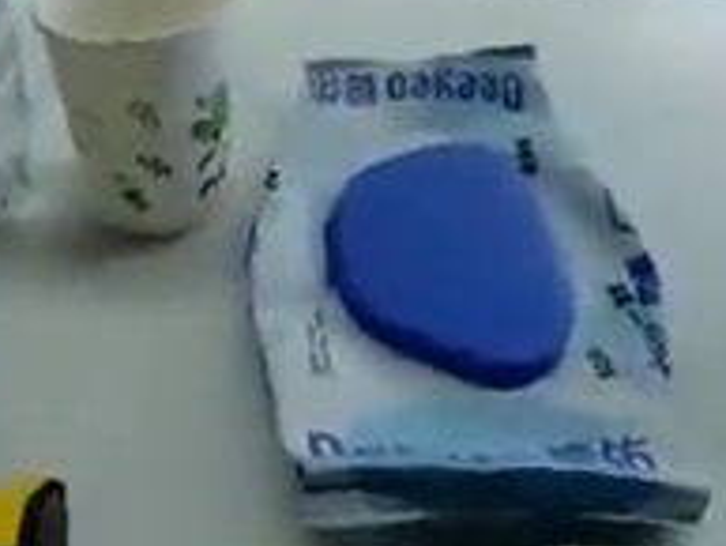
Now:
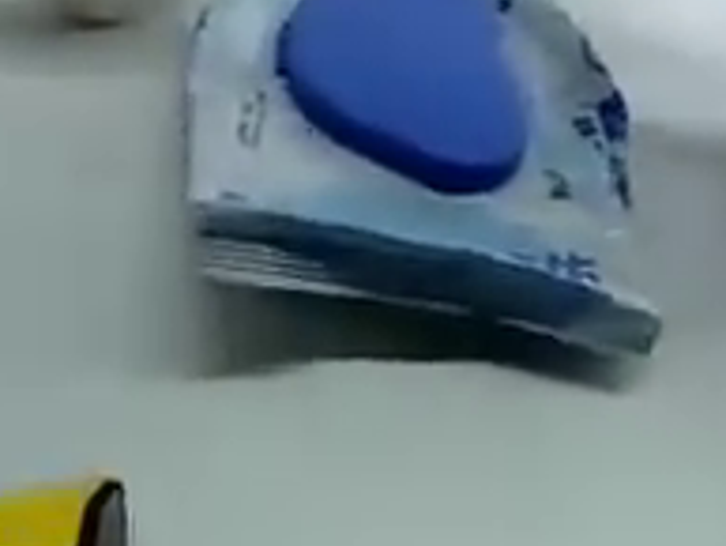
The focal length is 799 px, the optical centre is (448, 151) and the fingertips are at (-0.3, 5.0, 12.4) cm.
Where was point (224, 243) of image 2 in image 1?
[322, 496]
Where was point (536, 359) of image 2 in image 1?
[594, 538]
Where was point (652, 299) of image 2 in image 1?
[699, 469]
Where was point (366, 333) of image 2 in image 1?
[445, 540]
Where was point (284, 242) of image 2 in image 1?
[371, 486]
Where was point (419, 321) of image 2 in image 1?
[492, 528]
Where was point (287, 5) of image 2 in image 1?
[327, 204]
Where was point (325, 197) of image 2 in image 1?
[399, 421]
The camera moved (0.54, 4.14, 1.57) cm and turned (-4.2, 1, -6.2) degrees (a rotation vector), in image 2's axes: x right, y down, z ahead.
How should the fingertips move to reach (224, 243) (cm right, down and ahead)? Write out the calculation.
In image 1: (322, 496)
Lens distortion: too large to triangulate
Depth by eye ≈ 14.8 cm
Right of the camera ≈ -4.3 cm
Down from the camera ≈ 1.7 cm
From the fingertips = (right, down, depth) − fingertips = (-4.3, 1.7, 14.8) − (-0.3, 5.0, 12.4) = (-4.0, -3.3, 2.4) cm
Between the fingers? no
